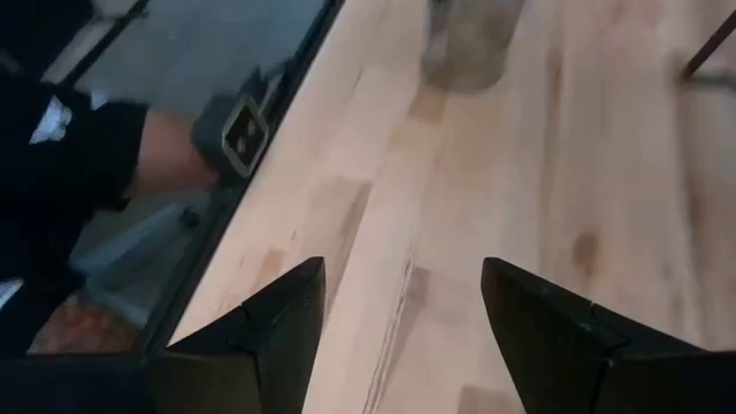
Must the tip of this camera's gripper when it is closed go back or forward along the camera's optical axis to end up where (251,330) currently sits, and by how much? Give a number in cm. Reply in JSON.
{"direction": "back", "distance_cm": 4.6}

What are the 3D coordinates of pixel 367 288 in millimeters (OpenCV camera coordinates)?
(-5, 54, 250)

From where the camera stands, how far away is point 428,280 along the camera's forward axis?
0.25m

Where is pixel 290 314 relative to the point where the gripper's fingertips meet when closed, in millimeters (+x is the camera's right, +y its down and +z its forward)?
(-27, 3, -36)

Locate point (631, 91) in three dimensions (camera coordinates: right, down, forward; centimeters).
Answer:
(22.1, -9.9, 31.8)

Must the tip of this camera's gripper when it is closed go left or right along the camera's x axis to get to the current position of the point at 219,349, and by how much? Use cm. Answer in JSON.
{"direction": "left", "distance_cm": 3.5}

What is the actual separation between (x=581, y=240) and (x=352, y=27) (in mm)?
293

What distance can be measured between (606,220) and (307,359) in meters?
0.25

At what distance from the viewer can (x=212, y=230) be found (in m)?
0.28

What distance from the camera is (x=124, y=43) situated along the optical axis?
5.309 ft

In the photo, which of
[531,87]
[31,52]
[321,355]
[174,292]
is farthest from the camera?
[31,52]

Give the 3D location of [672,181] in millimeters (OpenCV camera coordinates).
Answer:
(221, -19, 274)

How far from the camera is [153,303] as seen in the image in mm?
257

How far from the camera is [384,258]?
0.851 feet

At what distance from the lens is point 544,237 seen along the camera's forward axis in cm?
25.9

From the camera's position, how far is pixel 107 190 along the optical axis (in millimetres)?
637

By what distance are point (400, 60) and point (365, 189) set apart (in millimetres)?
145

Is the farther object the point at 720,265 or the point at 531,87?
the point at 531,87

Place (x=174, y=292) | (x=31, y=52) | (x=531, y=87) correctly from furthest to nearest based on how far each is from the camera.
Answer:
1. (x=31, y=52)
2. (x=531, y=87)
3. (x=174, y=292)

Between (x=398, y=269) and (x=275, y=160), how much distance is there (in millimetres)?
136

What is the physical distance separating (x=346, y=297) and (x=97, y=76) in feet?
5.93

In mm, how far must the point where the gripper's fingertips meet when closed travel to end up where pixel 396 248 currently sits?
153

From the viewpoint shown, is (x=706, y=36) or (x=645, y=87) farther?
(x=706, y=36)

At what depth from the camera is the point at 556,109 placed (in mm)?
314

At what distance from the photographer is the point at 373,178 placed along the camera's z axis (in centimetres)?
29.2

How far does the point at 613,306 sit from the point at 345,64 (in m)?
0.29
